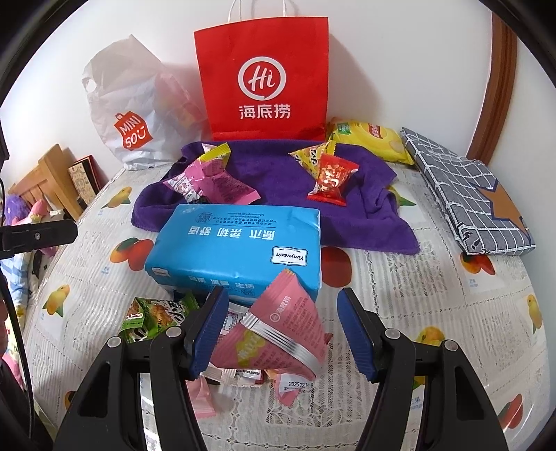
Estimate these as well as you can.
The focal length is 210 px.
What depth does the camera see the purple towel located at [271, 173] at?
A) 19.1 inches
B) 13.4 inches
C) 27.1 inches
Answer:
B) 13.4 inches
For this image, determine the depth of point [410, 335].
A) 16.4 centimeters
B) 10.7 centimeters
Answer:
A) 16.4 centimeters
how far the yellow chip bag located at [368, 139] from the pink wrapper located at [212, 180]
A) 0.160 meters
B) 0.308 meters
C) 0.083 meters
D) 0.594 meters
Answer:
B) 0.308 meters
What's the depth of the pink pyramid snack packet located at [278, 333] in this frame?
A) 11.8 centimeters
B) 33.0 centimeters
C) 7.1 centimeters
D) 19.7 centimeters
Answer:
A) 11.8 centimeters
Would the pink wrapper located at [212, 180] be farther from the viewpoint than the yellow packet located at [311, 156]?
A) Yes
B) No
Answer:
B) No
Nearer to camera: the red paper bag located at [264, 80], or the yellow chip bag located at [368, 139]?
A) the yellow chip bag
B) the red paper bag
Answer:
B) the red paper bag
